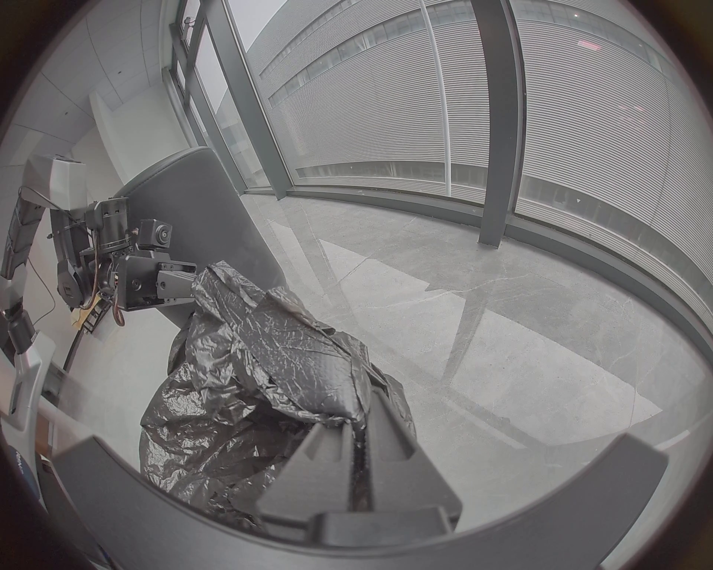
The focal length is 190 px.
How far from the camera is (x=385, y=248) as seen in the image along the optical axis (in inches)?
23.43

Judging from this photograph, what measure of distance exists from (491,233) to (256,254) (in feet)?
2.033

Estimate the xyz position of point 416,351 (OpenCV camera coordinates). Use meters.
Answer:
(0.118, 0.126, 0.351)

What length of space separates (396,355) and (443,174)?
0.625m

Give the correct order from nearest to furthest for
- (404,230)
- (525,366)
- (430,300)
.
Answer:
(525,366) < (430,300) < (404,230)

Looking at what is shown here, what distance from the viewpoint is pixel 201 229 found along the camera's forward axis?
272mm

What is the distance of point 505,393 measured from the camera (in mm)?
247

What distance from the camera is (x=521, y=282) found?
37.8cm

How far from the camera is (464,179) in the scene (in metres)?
0.551

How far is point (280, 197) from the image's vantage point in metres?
1.337

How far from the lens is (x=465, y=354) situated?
31.7cm

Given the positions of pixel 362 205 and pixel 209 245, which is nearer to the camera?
pixel 209 245

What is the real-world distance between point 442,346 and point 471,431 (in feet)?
0.526

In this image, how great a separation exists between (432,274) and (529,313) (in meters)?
0.248

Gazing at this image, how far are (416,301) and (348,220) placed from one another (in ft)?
1.680

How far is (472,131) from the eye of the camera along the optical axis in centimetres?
41.9

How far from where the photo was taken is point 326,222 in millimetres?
837

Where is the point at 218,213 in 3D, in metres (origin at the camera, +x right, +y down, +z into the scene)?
(-0.256, -0.134, 0.300)

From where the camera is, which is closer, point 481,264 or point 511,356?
point 511,356

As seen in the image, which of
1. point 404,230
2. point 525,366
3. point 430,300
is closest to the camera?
point 525,366

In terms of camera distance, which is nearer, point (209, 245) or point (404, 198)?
point (209, 245)

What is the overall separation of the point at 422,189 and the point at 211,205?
27.99 inches

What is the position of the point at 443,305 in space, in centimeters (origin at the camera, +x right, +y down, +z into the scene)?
(19.6, 4.4, 40.3)
